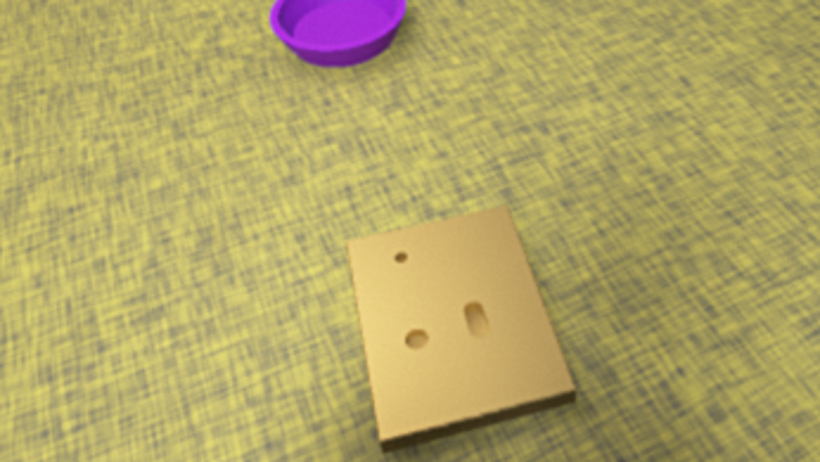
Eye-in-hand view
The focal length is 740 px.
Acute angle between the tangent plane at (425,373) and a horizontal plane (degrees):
0°
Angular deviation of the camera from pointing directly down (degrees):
39°
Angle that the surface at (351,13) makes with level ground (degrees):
1°
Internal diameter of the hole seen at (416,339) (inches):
0.3 inches
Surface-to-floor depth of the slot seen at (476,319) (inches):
0.2 inches
